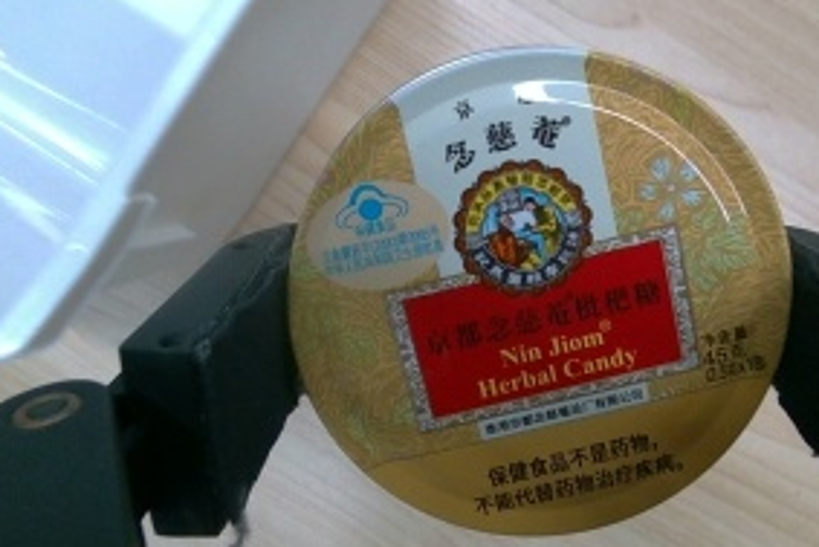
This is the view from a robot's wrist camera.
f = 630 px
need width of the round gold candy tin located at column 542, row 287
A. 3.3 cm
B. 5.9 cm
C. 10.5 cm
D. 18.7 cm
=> B.
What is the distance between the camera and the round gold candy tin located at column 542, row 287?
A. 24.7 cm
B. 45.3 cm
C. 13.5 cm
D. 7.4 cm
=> D.
